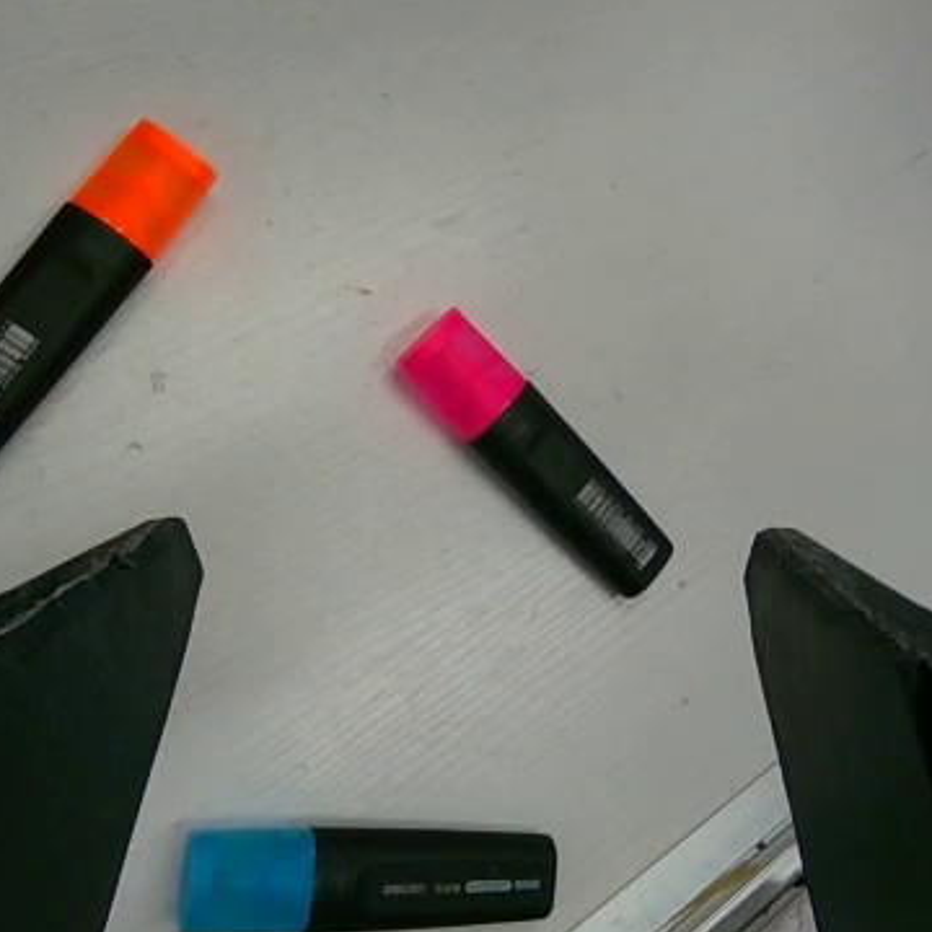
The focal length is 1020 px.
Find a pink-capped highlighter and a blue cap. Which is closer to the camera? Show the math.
Pink-capped highlighter: pixel (456, 371), depth ≈ 29.8 cm
Blue cap: pixel (249, 878), depth ≈ 26.0 cm
Depths: 26.0 < 29.8
Answer: blue cap
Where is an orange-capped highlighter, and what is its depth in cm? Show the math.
Location: (104, 236)
Edge pixels: (16, 267), (97, 332)
Size in pixels = √((97 - 16)² + (332 - 267)²) = 104 px
True size ≈ 2.5 cm
Distance from the camera = focal length × true size / size in pixels = 1020 × 2.5 / 104 = 24.5 cm
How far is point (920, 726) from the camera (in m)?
0.087
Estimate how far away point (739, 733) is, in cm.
33.6
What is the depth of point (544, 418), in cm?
30.8
